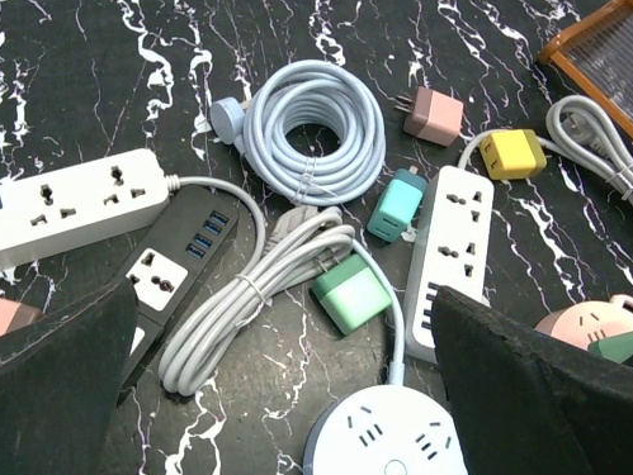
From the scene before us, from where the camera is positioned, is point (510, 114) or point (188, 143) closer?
point (188, 143)

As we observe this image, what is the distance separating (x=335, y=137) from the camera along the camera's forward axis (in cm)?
44.7

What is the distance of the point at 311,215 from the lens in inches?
14.71

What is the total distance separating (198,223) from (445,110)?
24.8 cm

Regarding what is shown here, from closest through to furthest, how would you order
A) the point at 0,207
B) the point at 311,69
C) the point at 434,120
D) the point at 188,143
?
the point at 0,207 → the point at 311,69 → the point at 188,143 → the point at 434,120

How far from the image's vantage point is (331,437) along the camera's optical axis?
31.4 centimetres

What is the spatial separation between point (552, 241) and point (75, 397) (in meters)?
0.436

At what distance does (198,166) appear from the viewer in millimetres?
404

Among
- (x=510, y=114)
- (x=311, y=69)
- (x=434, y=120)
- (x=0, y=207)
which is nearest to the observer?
(x=0, y=207)

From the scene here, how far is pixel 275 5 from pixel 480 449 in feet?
1.590

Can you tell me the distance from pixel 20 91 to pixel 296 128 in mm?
233

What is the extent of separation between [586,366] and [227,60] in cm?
43.4

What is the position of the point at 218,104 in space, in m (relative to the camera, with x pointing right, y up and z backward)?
(-0.078, 0.107, -0.394)

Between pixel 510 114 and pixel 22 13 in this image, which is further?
pixel 510 114

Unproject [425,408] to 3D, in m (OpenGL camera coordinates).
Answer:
(0.072, -0.114, -0.335)

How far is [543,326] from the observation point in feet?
1.305

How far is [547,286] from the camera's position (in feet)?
1.415

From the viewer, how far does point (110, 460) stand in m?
0.305

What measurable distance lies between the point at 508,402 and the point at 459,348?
0.088ft

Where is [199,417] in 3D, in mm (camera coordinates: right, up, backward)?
(-78, -120, -328)

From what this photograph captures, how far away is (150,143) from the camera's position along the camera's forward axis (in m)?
0.403

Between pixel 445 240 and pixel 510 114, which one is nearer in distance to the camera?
pixel 445 240

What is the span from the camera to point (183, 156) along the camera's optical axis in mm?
405
